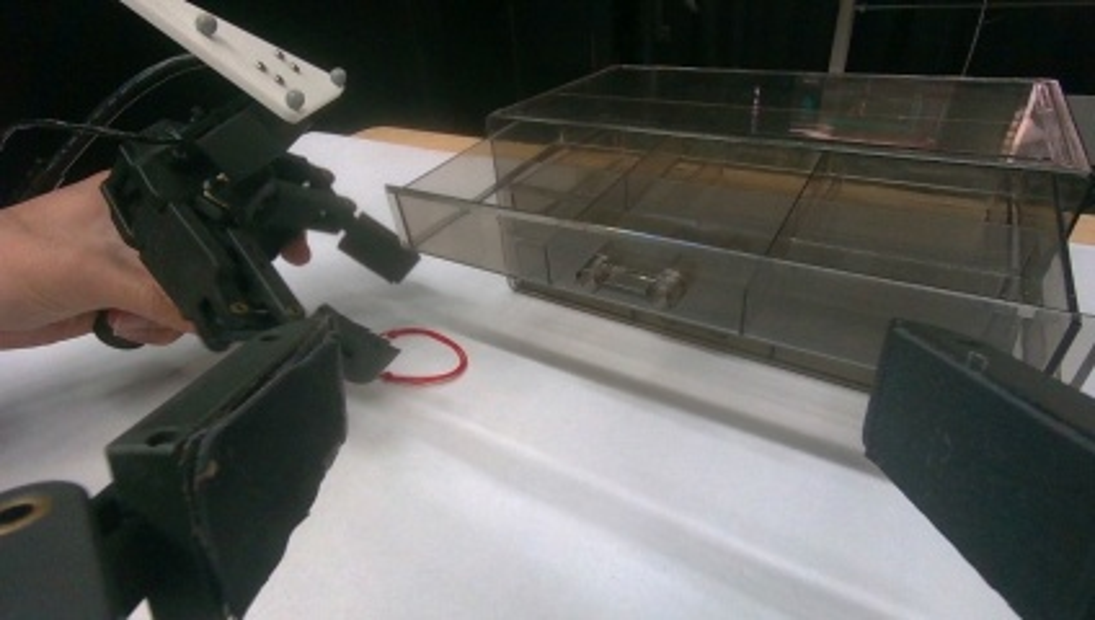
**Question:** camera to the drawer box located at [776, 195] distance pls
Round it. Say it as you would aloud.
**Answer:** twenty-two centimetres

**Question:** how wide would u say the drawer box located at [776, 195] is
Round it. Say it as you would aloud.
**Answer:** twenty-three centimetres

